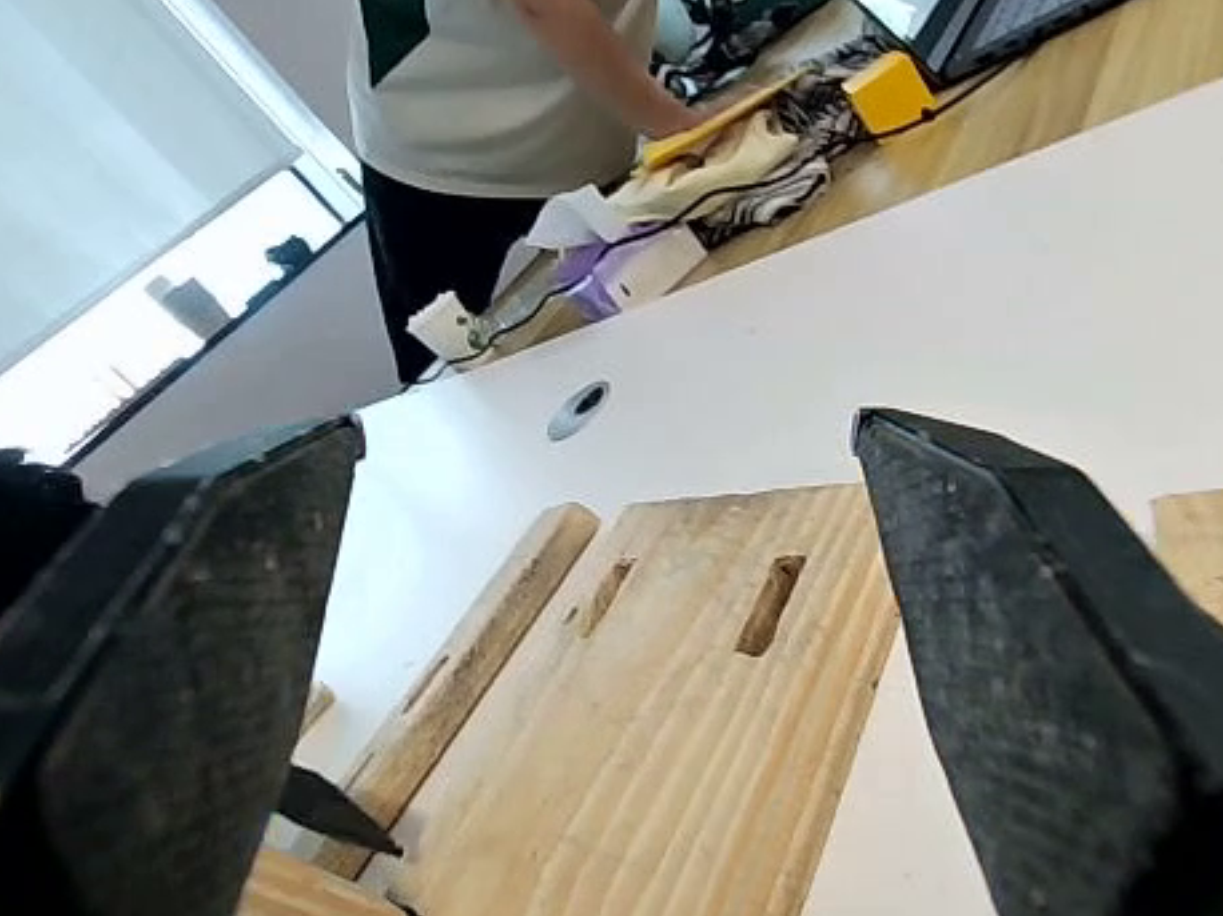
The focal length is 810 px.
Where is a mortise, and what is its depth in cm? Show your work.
Pixel: (778, 588)
Endpoints: (749, 656), (789, 557)
Size in pixels = sqrt((789 - 749)^2 + (656 - 557)^2) = 107 px
Physical size ≈ 3.5 cm
Depth = focal length * physical size / size in pixels = 810 * 3.5 / 107 = 26.5 cm
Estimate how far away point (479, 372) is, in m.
0.860
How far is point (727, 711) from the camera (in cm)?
22.8
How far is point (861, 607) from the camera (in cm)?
23.5
